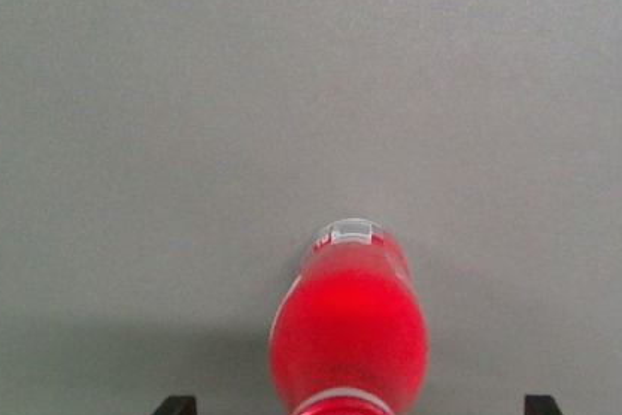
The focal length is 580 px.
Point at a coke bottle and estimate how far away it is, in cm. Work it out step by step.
Location: (348, 335)
Edges: (278, 388), (419, 388)
Apparent span = 419 - 278 = 141 px
Real span ≈ 4.3 cm
Depth = focal length * real span / apparent span = 580 * 4.3 / 141 = 17.7 cm
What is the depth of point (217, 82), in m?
0.272
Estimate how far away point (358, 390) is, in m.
0.141
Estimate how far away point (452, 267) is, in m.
0.294
